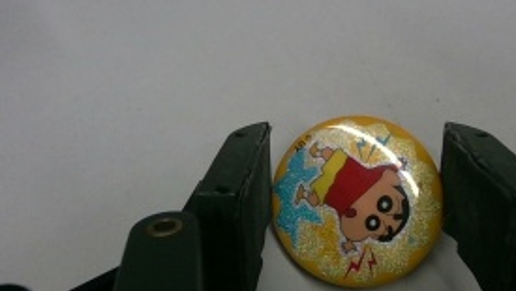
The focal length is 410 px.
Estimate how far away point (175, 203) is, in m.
0.112
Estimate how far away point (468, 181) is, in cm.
8.0
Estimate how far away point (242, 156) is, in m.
0.081
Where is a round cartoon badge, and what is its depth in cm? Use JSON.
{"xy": [357, 190], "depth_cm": 8.7}
